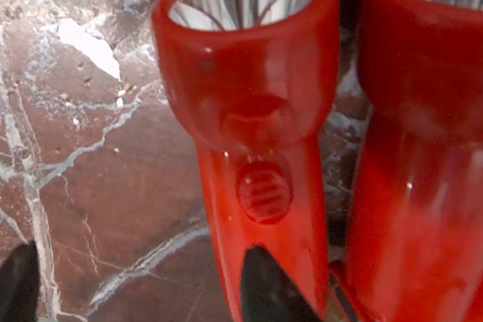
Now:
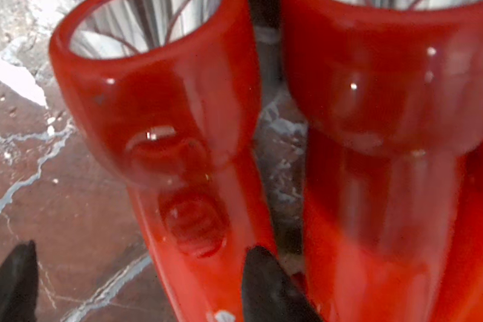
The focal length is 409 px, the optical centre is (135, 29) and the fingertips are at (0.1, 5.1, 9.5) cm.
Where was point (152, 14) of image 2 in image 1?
out of view
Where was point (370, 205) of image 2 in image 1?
[427, 192]
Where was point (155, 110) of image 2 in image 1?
[244, 82]
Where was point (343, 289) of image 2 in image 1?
[386, 274]
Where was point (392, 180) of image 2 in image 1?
[452, 170]
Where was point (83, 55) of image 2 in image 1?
[184, 25]
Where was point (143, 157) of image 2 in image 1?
[232, 121]
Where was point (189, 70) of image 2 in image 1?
[281, 50]
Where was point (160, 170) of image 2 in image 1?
[240, 138]
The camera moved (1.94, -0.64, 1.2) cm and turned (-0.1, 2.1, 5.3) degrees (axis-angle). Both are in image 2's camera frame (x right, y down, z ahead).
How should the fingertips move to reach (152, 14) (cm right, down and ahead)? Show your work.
Same point in image 1: out of view, so can't triangulate
Depth ≈ 10.0 cm
Right of the camera = (x − centre x) × depth / focal length = (152 − 135) × 10.0 / 409 = 0.4 cm
Down from the camera = (y − centre y) × depth / focal length = (14 − 29) × 10.0 / 409 = -0.4 cm
Offset = (right, down, depth) − fingertips = (0.4, -0.4, 10.0) − (0.1, 5.1, 9.5) = (0.3, -5.5, 0.5) cm
Would the fingertips close on that exact spot? no
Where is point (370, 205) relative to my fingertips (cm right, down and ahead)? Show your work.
Same point in image 1: (427, 192)
Lens distortion: small
Corrected for the turn = (427, 192) rotated by (0.1, -2.1, -5.3) degrees = (418, 161)
Shift in x = 418 − 370 = 48 px
Pixels from centre = 418 − 135 = 283 px
Depth = (focal length × move right − pixels from centre × move ahead) / shift = (409 × 1.94 − 283 × 1.2) / 48 = (793.46 − 339.6) / 48 = 453.86 / 48 = 9.5 cm
Right of the camera ≈ 5.4 cm
Down from the camera ≈ 3.8 cm
Offset = (right, down, depth) − fingertips = (5.4, 3.8, 9.5) − (0.1, 5.1, 9.5) = (5.3, -1.3, 0.0) cm
Would the fingertips close on that exact spot? no
